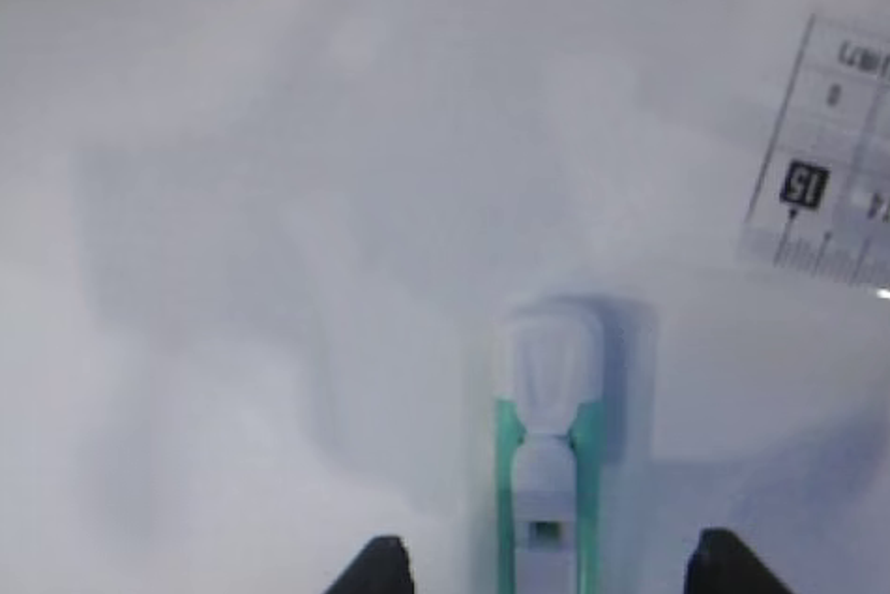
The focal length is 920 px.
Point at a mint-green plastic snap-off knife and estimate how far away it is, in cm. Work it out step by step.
Pixel: (549, 375)
Edges: (499, 578), (596, 578)
Apparent size = 596 − 499 = 97 px
Real size ≈ 1.5 cm
Distance from the camera = focal length × real size / apparent size = 920 × 1.5 / 97 = 14.2 cm
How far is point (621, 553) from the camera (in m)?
0.144
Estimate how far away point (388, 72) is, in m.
0.129
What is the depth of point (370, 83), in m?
0.129
